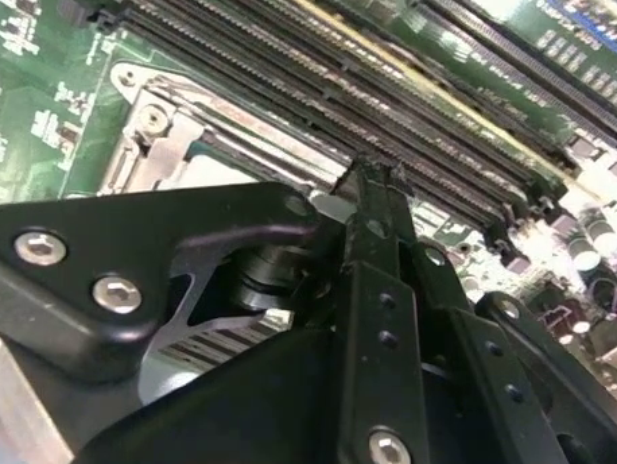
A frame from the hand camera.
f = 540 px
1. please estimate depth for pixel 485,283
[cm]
It's about 19.8 cm away.
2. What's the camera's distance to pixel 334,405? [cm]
Somewhere near 6.9 cm.
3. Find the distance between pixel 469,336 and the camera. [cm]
9.1 cm or so.
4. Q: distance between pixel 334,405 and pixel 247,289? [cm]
Estimated: 4.3 cm.
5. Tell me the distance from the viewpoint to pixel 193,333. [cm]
Maybe 10.0 cm.
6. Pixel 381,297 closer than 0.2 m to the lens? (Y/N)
Y.
